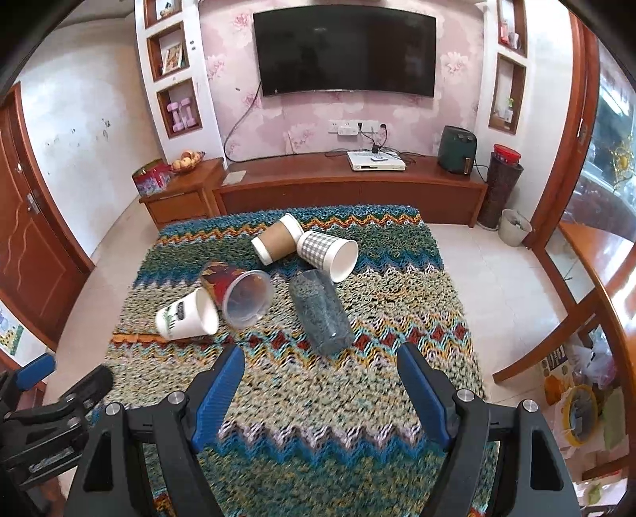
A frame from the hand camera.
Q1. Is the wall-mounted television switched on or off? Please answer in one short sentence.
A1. The television appears to be switched off.

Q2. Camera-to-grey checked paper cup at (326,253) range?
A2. 14 inches

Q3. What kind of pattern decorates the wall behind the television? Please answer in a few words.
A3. Pink floral pattern

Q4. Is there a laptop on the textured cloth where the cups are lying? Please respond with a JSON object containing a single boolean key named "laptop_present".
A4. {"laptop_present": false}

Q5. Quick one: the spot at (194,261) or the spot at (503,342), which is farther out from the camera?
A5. the spot at (503,342)

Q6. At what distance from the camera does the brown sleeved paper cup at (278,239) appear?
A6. 16 inches

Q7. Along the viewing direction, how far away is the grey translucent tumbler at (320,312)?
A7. 12 inches

